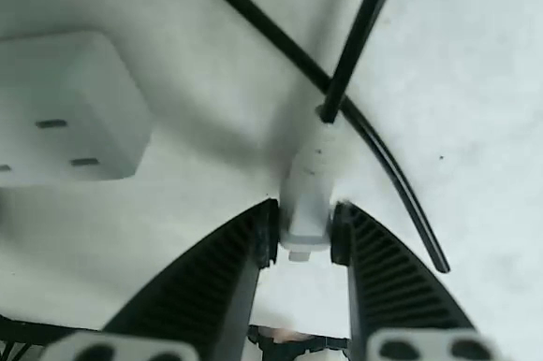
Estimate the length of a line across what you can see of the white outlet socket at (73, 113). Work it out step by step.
Physical size: about 3.2 cm
Edge pixels: (67, 34), (78, 179)
Size in pixels = sqrt((78 - 67)^2 + (179 - 34)^2) = 145 px
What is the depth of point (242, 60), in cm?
9.5
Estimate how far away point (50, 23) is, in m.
0.090
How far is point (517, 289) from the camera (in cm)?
17.2
